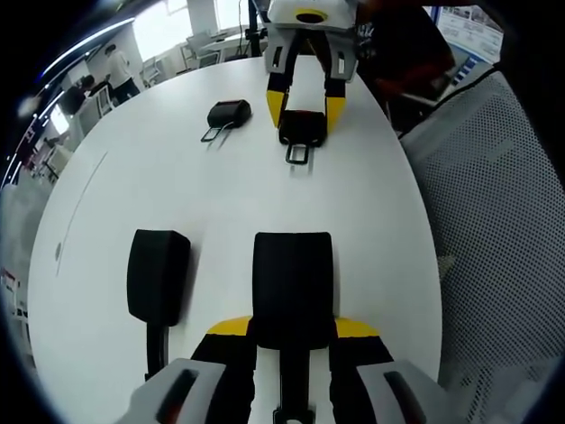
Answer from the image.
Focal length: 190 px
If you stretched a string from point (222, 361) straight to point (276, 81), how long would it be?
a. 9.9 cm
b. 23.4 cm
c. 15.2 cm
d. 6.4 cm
b
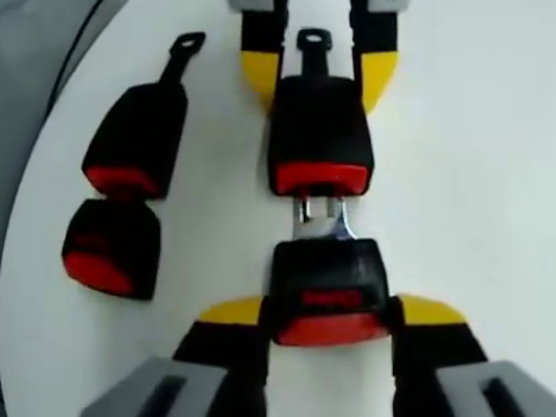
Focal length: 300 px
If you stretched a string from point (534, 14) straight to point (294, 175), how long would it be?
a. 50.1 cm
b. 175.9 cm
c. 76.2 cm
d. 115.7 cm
a
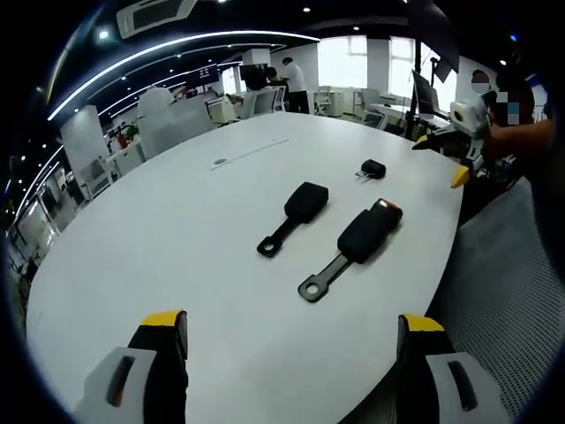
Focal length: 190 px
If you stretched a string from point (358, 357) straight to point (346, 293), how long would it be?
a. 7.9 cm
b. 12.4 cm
a
